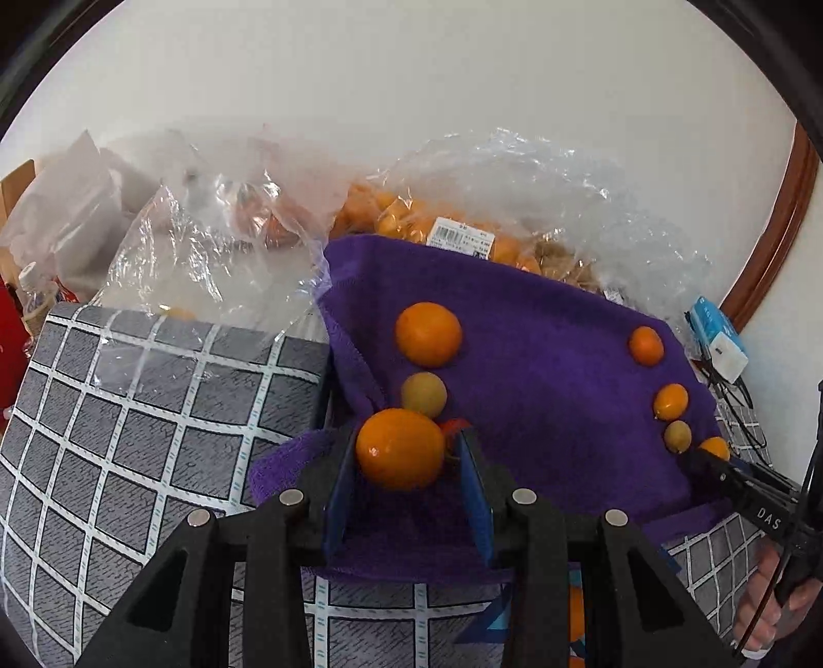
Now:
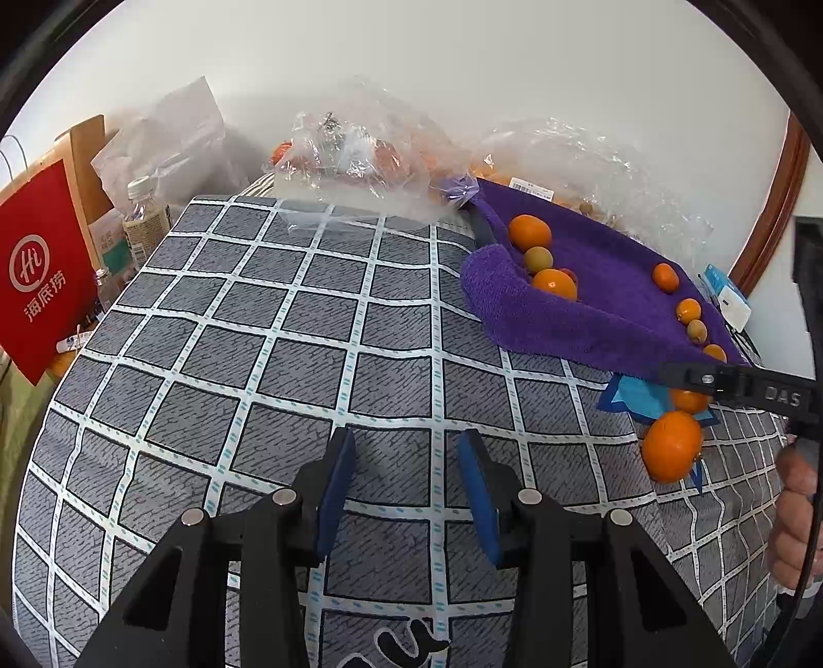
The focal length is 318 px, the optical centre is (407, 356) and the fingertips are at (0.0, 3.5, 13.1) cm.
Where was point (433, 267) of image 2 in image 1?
[248, 434]
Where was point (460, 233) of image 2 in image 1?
[318, 343]
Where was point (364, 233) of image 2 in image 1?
[184, 368]
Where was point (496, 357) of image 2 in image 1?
[307, 588]
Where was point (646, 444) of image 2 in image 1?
out of view
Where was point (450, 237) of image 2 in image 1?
[298, 357]
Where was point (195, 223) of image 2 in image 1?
[46, 351]
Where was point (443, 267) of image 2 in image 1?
[262, 434]
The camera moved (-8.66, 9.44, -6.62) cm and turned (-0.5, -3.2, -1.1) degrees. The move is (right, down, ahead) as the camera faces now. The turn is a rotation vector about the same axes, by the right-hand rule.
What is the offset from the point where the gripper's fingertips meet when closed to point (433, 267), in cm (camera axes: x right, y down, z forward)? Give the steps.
Match in image 1: (248, 434)
Lens distortion: too large to triangulate
Depth: about 20.7 cm
Right of the camera: about 1.8 cm
Down from the camera: about -6.0 cm
From the fingertips = (right, down, depth) - fingertips = (1.8, -6.0, 20.7) - (0.0, 3.5, 13.1) = (1.8, -9.5, 7.6) cm
Between the fingers? no
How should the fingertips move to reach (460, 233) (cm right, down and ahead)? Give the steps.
Match in image 1: (318, 343)
Lens distortion: small
Without the rotation = (318, 343) rotated by (0.5, 3.2, 1.1) degrees = (337, 339)
Shift in x = 337 - 460 = -123 px
Pixels from centre = 337 - 407 = -70 px
Depth = (focal length * move right - pixels from centre * move ahead) / shift = (318 * (-8.66) - (-70) * (-6.62)) / (-123) = (-2753.88 - 463.4) / (-123) = -3217.28 / (-123) = 26.2 cm
Right of the camera: about 4.7 cm
Down from the camera: about -10.8 cm
From the fingertips = (right, down, depth) - fingertips = (4.7, -10.8, 26.2) - (0.0, 3.5, 13.1) = (4.7, -14.3, 13.1) cm
Between the fingers? no
